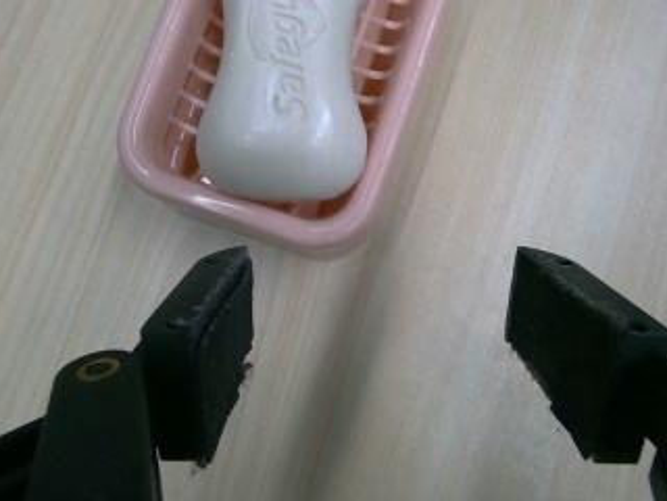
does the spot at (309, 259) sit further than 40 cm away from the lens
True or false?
False.
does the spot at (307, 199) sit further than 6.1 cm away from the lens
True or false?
True.
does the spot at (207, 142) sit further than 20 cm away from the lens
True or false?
False.
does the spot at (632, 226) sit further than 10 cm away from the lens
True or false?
True.
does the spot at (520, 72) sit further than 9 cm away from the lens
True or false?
True.
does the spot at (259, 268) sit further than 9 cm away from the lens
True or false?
True.
